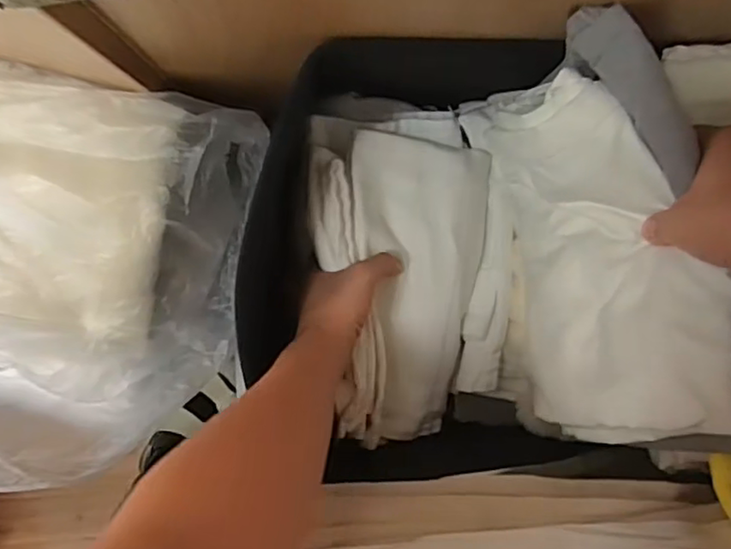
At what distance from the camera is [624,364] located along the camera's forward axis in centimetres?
34.7

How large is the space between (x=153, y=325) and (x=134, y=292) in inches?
1.40

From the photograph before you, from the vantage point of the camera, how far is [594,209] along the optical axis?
0.39 m

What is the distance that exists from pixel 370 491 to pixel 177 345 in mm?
224

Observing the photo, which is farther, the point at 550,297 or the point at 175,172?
the point at 175,172

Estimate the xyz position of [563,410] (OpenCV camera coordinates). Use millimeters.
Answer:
(124, 85, 384)

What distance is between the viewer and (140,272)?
18.71 inches

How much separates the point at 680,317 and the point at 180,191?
339mm

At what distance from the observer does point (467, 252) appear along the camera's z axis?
1.707 feet

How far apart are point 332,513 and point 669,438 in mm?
202

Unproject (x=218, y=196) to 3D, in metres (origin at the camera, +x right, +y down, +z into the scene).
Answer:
(-0.122, -0.065, 0.526)

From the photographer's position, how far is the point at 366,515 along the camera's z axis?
374mm

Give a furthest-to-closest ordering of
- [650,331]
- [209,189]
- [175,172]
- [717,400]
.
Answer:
1. [209,189]
2. [175,172]
3. [650,331]
4. [717,400]

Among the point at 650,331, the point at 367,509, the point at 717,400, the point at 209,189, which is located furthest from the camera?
the point at 209,189

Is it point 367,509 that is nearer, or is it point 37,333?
point 367,509

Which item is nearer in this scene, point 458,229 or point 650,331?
point 650,331

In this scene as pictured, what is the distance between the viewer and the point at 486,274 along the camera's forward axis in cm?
53.0

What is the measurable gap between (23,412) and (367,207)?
32.3cm

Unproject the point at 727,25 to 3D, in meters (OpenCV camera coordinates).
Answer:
(0.230, -0.158, 0.385)

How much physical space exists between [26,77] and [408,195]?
0.970 feet

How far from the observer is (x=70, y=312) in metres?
0.49

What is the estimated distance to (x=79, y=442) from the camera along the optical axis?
494 millimetres

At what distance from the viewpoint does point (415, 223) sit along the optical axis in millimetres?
509
